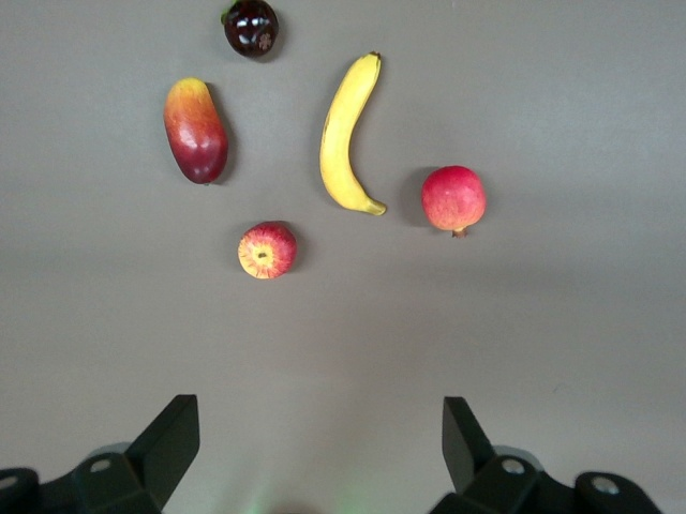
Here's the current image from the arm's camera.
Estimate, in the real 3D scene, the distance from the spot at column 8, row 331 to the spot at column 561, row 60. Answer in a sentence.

Between the spot at column 8, row 331 and the spot at column 561, row 60, the distance is 83.9 cm.

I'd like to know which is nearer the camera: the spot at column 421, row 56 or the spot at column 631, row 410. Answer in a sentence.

Comparing the spot at column 421, row 56 and the spot at column 631, row 410, the smaller distance from the camera belongs to the spot at column 421, row 56.

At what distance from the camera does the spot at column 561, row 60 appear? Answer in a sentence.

Relative to the camera, the spot at column 561, row 60 sits at a depth of 49.6 cm.

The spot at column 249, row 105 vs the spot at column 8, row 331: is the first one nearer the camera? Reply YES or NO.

YES.

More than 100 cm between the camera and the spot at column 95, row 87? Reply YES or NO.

NO.

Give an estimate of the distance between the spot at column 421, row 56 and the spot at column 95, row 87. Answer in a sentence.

The 3D distance between the spot at column 421, row 56 and the spot at column 95, row 87 comes to 40.6 cm.

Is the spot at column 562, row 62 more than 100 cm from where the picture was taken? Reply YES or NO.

NO.

